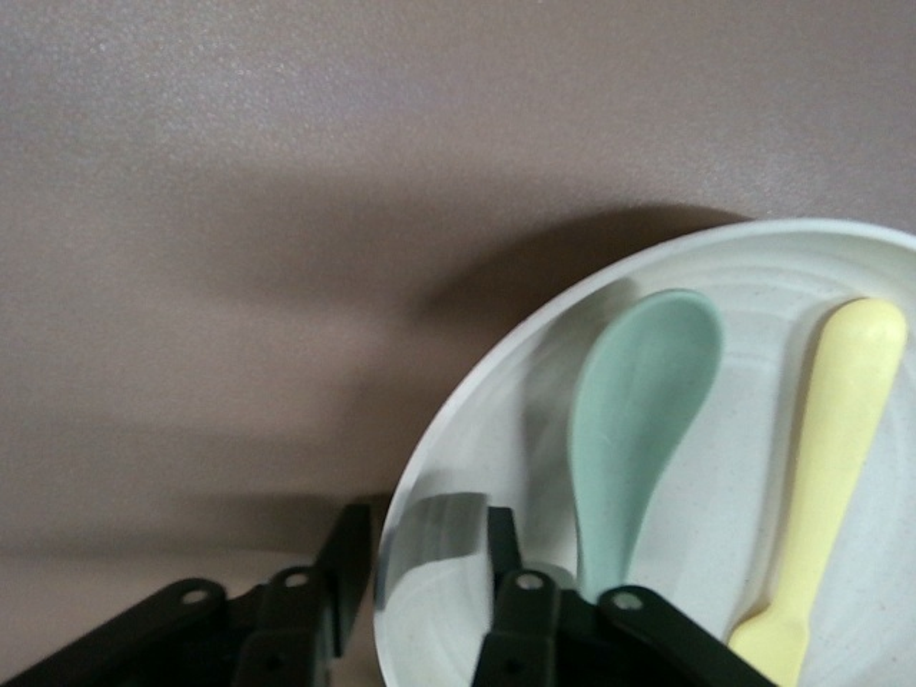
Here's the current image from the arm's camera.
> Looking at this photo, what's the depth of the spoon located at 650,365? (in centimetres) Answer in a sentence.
The distance from the camera to the spoon located at 650,365 is 14.1 cm.
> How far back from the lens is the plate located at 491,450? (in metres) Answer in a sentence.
Relative to the camera, the plate located at 491,450 sits at a depth of 0.151 m.
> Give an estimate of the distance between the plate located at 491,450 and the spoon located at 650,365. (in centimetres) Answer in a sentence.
The estimated distance from the spoon located at 650,365 to the plate located at 491,450 is 4.7 cm.
